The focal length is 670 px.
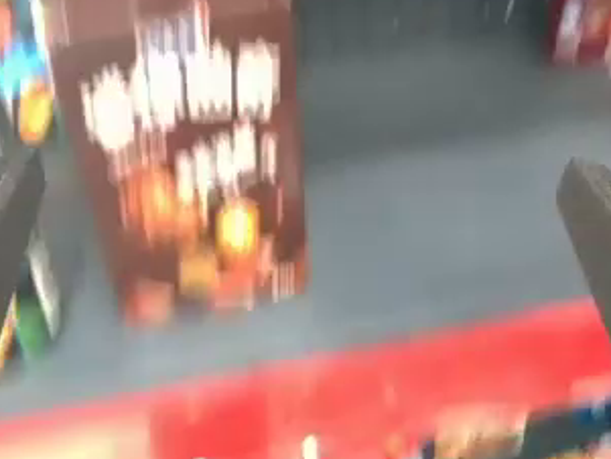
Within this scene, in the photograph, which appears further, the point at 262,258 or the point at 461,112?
the point at 461,112

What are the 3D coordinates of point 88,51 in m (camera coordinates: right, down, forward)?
(-0.075, -0.062, 0.223)

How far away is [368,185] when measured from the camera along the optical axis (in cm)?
38.6

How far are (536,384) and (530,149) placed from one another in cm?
16.0

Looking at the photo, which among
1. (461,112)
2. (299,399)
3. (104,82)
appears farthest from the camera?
(461,112)

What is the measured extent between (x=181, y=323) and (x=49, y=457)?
0.08 metres

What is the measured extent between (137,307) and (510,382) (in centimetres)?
17.0

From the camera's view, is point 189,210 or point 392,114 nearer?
point 189,210

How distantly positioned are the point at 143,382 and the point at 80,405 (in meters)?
0.03

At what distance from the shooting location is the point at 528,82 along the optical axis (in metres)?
0.48

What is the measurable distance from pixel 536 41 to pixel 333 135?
0.21 meters

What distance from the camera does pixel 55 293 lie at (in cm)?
29.5

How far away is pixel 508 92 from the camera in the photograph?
0.47 meters

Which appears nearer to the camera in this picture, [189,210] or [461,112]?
[189,210]

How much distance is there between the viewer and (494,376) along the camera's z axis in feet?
0.99

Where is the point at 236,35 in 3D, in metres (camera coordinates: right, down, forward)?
(-0.025, -0.069, 0.234)

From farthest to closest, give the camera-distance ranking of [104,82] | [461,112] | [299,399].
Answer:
[461,112]
[299,399]
[104,82]

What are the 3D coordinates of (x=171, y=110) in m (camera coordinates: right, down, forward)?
(-0.050, -0.045, 0.244)

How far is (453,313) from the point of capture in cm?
30.2

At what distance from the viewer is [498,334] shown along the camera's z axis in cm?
29.6

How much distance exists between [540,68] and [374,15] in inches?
5.11

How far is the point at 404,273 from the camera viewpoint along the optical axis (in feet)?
1.06

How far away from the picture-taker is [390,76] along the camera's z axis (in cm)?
50.1
